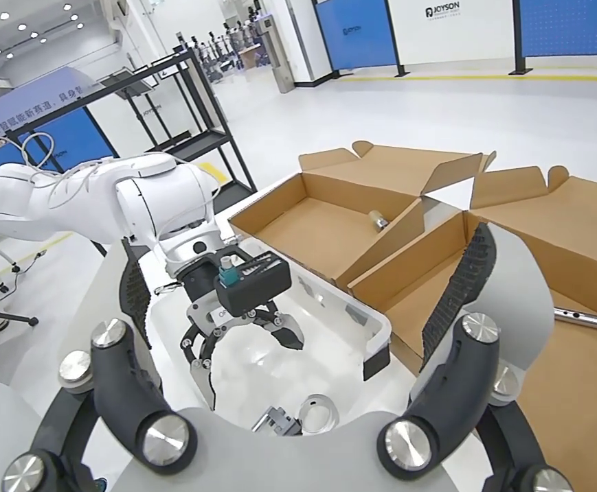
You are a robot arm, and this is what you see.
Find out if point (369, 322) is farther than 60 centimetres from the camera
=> no
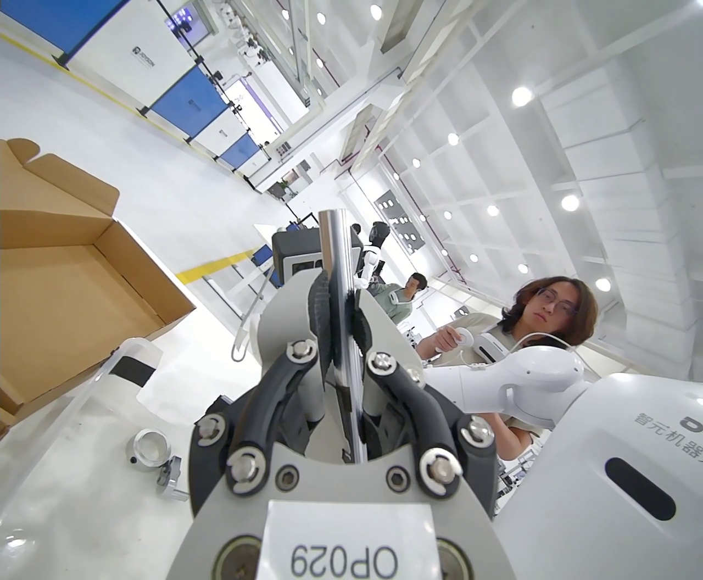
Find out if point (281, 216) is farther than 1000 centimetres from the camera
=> no
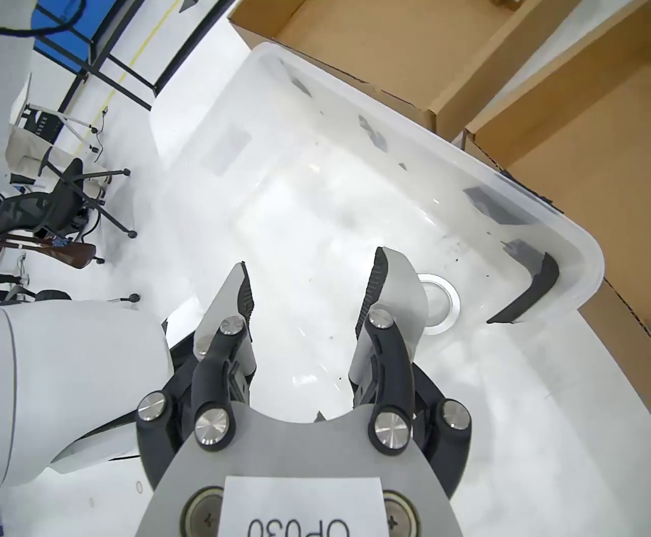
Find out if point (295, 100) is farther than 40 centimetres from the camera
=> no
